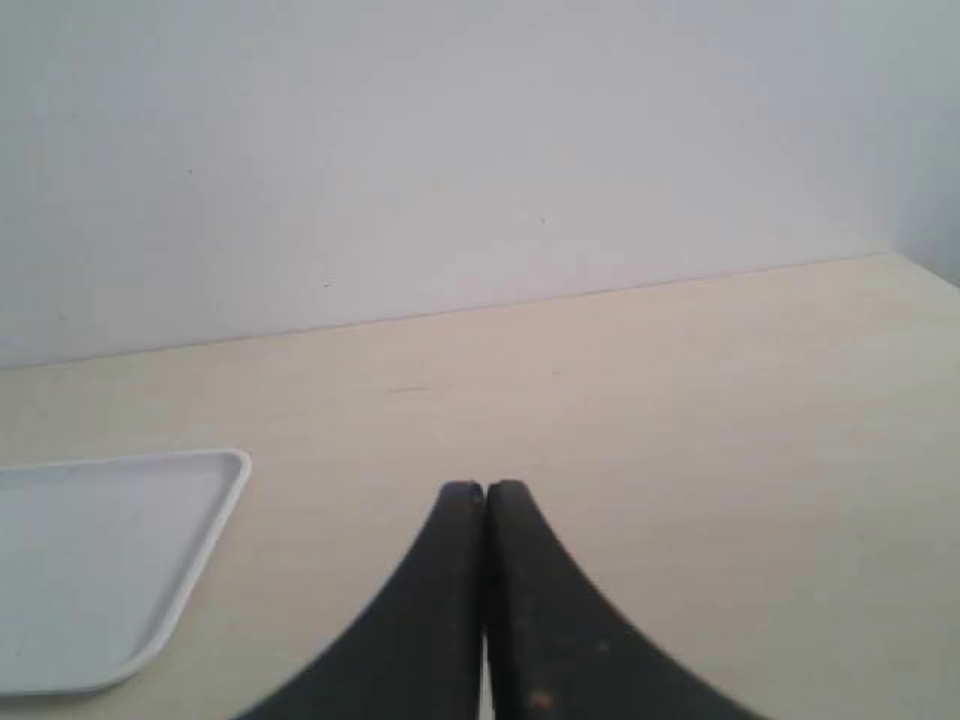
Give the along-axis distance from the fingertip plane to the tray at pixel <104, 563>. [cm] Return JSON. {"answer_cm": 26.6}
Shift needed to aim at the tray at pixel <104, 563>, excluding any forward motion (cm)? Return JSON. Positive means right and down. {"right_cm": -21.8, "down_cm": 20.7}
